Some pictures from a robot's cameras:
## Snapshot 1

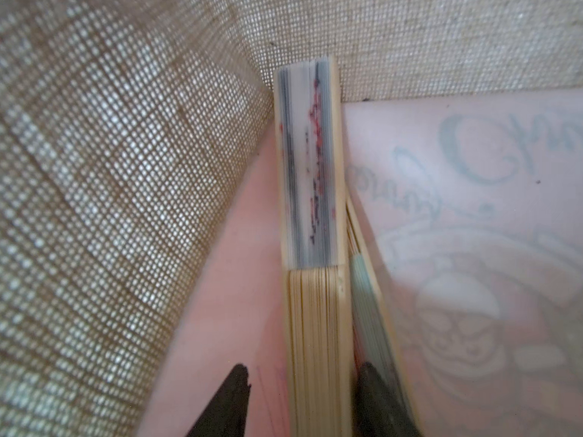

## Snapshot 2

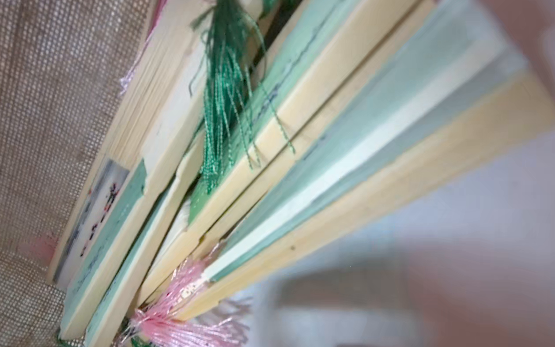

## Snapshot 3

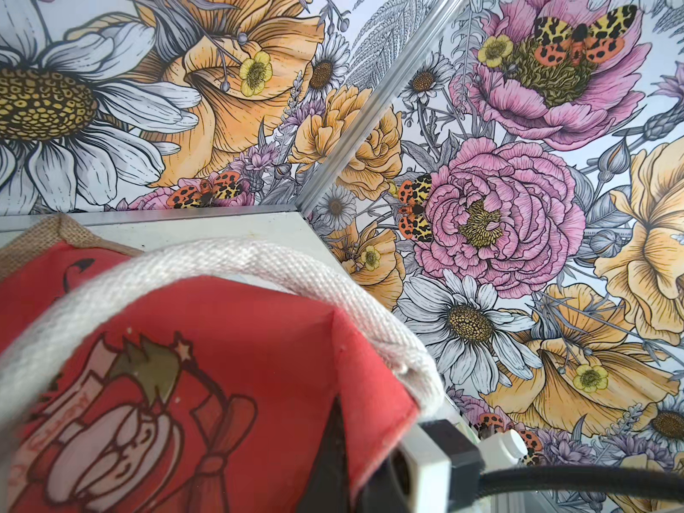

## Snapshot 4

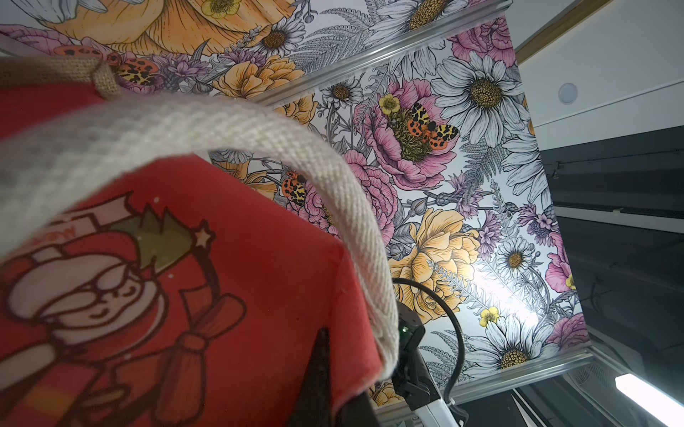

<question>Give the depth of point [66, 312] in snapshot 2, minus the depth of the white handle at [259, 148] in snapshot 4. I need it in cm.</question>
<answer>9.6 centimeters</answer>
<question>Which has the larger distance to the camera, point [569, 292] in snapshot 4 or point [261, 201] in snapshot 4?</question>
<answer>Point [569, 292] in snapshot 4</answer>
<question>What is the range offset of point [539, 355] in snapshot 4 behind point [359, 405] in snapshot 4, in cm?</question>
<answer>74.3 centimeters</answer>
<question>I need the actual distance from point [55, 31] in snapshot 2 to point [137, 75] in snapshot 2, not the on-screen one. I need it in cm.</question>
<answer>6.0 centimeters</answer>
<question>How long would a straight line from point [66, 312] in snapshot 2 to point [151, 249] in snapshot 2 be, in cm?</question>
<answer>9.1 centimeters</answer>
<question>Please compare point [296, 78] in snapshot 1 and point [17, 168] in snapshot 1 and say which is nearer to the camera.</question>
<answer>Point [17, 168] in snapshot 1</answer>
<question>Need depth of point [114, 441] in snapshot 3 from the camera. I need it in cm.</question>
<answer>10.7 centimeters</answer>
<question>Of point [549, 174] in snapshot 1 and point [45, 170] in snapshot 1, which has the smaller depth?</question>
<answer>Point [45, 170] in snapshot 1</answer>
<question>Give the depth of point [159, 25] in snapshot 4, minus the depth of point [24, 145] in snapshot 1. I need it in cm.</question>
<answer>30.8 centimeters</answer>
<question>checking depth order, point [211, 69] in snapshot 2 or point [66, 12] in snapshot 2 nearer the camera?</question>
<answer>Point [211, 69] in snapshot 2</answer>
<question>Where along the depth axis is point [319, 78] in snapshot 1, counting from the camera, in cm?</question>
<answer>12.3 centimeters</answer>
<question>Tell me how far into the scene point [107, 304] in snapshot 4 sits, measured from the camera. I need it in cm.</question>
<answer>9.0 centimeters</answer>
